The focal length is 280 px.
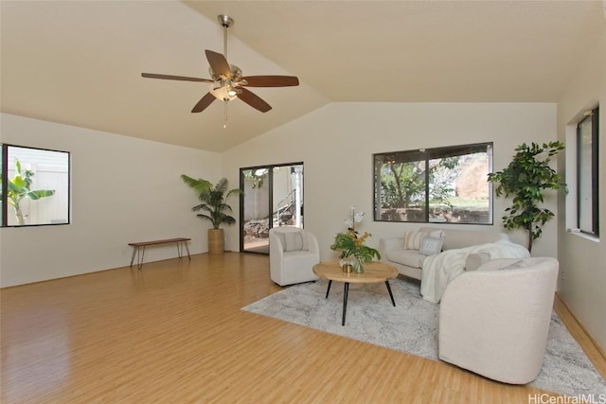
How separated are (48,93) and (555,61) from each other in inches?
244

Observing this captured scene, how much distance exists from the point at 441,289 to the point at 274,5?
12.1ft

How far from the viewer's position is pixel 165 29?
3090 millimetres

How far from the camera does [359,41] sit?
2.98 meters

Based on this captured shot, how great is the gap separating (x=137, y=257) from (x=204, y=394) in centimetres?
502

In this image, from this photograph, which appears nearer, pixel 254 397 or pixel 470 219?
pixel 254 397

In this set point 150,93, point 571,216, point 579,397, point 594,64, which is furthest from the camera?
point 150,93

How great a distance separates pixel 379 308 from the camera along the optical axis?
3.37 m

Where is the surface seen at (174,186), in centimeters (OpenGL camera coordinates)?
(-305, 36, -667)

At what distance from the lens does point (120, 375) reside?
212cm

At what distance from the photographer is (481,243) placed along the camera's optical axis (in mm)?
4043

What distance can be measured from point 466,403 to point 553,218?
11.9ft

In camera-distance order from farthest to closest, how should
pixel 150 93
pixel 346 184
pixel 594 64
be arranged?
1. pixel 346 184
2. pixel 150 93
3. pixel 594 64

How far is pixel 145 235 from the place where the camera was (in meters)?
6.11

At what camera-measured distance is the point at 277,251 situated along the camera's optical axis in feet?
14.1

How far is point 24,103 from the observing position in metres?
4.04

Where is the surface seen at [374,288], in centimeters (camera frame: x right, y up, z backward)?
(106, -128, -417)

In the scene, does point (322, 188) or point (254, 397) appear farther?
point (322, 188)

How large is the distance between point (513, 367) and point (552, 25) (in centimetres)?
272

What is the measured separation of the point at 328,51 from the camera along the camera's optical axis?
3.34 m

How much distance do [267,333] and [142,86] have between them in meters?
3.80

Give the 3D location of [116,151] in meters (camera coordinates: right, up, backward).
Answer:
(-3.73, 1.01, -5.62)
